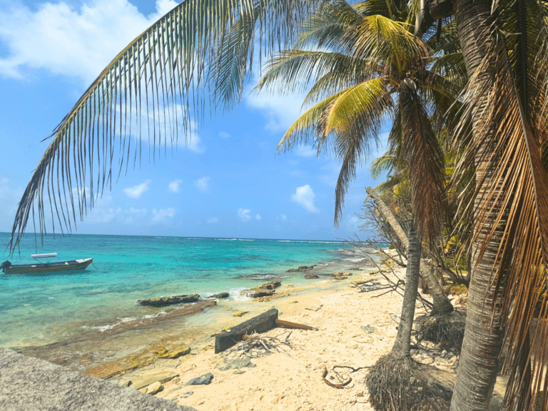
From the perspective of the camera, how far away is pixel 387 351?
6.74m

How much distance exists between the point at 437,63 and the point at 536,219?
14.2 feet

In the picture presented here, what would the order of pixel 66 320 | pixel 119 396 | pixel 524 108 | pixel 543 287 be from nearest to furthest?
pixel 119 396, pixel 543 287, pixel 524 108, pixel 66 320

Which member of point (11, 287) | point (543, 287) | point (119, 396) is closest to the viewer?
point (119, 396)

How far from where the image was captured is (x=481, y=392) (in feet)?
8.82

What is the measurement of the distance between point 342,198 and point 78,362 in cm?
849

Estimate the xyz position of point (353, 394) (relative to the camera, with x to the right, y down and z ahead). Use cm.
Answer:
(140, 331, 507)

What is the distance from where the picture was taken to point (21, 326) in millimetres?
11974

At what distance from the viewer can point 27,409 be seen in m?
1.31

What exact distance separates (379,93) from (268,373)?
589cm

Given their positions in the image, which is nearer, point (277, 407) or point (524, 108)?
point (524, 108)

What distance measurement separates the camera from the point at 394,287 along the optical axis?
6.06 m

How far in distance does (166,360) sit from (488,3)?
9092mm

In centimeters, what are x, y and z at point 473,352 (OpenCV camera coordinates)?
(188, 139, 271)

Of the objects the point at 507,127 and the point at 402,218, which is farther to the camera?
the point at 402,218

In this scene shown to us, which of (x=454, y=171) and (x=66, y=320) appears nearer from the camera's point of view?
(x=454, y=171)

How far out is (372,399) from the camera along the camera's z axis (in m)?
4.71

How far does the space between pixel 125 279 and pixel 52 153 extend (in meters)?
25.4

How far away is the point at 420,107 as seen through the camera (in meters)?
4.76

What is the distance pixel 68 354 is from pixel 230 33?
10141 mm

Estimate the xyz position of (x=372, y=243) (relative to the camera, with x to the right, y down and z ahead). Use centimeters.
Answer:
(248, 96, 727)

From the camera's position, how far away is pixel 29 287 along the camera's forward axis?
20.6m

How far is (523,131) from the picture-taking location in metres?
1.92
